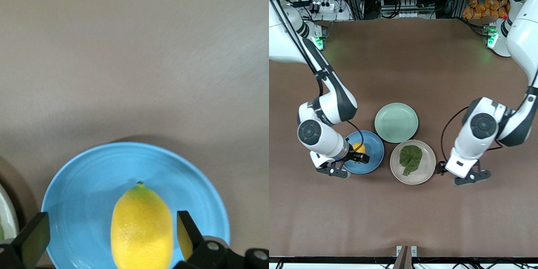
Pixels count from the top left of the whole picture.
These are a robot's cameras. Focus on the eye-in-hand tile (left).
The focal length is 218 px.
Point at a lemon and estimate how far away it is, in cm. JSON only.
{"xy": [140, 229], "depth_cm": 18.5}
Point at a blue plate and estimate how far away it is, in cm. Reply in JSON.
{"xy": [81, 190], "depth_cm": 24.9}
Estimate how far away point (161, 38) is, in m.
0.22
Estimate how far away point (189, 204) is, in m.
0.23
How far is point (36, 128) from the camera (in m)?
0.26
